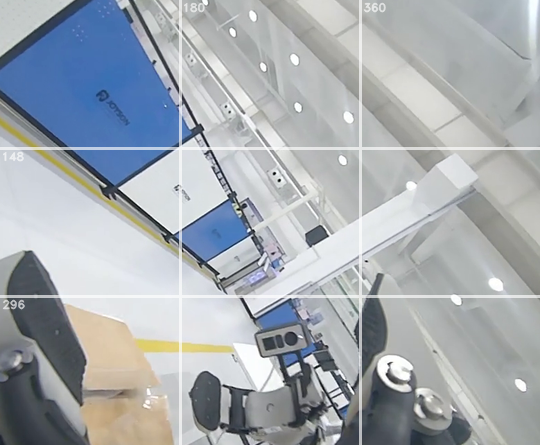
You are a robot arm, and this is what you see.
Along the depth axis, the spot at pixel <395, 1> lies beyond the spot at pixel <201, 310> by 4.33m.
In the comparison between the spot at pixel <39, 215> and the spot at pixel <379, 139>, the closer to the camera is the spot at pixel <39, 215>.
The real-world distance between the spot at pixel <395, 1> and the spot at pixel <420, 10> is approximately 0.67m.
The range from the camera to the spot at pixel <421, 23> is 8.49m.
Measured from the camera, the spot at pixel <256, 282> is 7.93m away.
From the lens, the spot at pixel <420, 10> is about 8.39m away.
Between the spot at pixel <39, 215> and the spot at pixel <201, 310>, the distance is 2.86m.
